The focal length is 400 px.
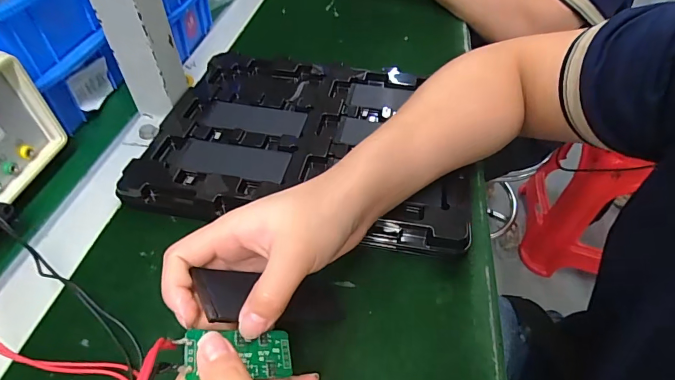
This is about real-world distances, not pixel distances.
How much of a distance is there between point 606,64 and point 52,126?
428 millimetres

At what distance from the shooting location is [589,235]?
3.314ft

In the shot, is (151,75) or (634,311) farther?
(151,75)

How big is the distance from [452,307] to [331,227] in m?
0.12

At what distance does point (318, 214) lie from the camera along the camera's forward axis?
0.711 feet

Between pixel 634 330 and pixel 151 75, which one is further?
pixel 151 75

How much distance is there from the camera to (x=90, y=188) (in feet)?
1.14

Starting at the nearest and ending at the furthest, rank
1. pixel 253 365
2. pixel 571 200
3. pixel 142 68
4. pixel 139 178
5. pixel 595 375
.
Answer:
pixel 253 365 < pixel 595 375 < pixel 139 178 < pixel 142 68 < pixel 571 200

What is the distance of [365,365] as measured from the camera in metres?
0.25

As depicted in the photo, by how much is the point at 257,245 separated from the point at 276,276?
25mm

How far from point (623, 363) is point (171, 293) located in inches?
10.37

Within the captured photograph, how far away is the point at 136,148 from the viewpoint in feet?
1.23

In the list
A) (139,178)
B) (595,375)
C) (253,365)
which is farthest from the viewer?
(139,178)

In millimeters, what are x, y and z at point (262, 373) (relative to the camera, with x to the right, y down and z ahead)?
(-38, 92, 200)

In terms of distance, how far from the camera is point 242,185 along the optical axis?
322mm

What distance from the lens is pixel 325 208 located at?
22.0 cm

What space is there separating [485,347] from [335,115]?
233 millimetres

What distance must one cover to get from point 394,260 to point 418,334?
56 millimetres

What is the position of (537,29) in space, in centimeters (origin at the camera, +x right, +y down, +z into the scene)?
(27.1, -21.8, 54.0)

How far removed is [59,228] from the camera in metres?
0.32

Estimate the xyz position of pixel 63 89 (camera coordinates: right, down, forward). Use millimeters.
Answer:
(-249, -91, 361)

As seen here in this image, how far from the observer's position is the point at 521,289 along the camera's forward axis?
1.18 m

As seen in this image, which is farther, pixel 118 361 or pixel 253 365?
pixel 118 361
